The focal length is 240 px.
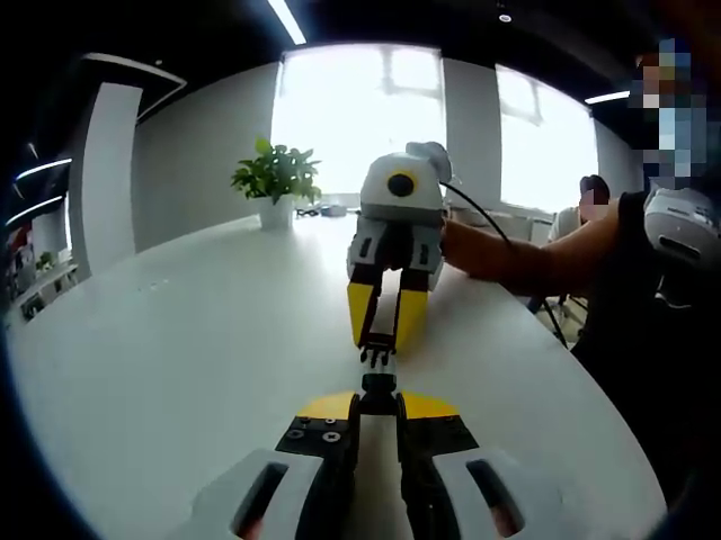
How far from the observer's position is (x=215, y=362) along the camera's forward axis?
16.2cm

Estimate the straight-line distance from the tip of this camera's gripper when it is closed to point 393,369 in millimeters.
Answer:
37

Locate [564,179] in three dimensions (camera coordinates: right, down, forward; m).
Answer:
(2.322, -1.257, 1.955)

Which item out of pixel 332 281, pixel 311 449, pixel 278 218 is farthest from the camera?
pixel 278 218

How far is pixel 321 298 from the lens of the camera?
285 millimetres

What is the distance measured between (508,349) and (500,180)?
246.3cm

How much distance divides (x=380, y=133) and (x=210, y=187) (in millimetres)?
1893

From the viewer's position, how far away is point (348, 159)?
210.2cm

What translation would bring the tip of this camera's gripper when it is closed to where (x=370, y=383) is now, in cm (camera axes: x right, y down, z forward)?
(0.2, 0.6, 0.2)

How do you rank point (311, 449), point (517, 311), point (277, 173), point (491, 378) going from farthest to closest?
point (277, 173), point (517, 311), point (491, 378), point (311, 449)

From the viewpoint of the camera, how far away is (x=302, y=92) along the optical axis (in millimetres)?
1818

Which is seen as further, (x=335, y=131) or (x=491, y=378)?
(x=335, y=131)

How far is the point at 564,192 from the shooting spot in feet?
6.620

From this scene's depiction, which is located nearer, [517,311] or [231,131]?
[517,311]

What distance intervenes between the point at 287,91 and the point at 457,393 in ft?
9.368

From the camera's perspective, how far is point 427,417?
0.082 metres

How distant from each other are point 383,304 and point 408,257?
79mm

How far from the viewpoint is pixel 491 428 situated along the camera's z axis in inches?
4.47

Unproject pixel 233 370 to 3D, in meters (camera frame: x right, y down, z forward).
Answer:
(-0.109, 0.069, 0.157)

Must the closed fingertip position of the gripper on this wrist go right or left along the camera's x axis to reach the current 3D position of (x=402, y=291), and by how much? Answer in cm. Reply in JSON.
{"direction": "right", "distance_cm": 2.7}

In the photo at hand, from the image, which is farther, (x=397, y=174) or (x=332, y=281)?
(x=332, y=281)

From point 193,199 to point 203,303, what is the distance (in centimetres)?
271.7

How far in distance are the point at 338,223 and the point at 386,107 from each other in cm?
180.4

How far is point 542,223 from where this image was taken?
2.032 m

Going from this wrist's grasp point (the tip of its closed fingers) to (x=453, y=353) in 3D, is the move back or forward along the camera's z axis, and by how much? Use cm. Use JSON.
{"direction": "forward", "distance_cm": 6.2}

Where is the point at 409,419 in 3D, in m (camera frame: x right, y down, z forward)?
(0.015, 0.053, 0.083)

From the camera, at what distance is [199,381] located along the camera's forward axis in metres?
0.138
